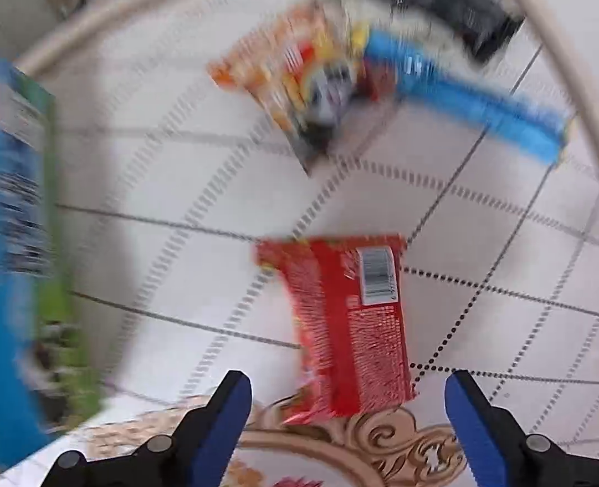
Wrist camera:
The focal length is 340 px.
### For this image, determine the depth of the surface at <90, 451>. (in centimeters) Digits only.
17.6

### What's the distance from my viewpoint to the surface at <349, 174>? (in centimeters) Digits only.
18.4

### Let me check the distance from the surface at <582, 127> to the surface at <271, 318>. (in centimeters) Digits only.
26.5

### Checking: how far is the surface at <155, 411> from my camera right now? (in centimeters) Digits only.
17.7

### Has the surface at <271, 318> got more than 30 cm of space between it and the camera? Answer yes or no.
No.

